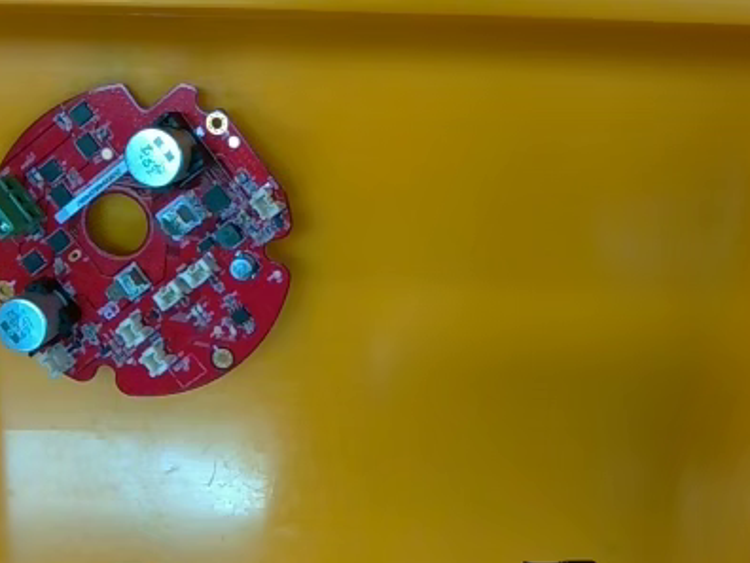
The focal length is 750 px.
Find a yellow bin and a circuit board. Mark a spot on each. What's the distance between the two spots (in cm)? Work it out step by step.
Yellow bin: at (536, 44), depth: about 20.9 cm
Circuit board: at (201, 285), depth: about 21.6 cm
Difference in the image plane: about 11.7 cm
Depth difference = 21.6 - 20.9 = 0.7 cm
Straight-line distance = sqrt(difference in the image plane^2 + depth difference^2) = sqrt(11.7^2 + 0.7^2) = 11.7 cm
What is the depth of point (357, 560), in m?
0.267
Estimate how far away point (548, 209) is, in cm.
22.5
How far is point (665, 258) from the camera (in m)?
0.231
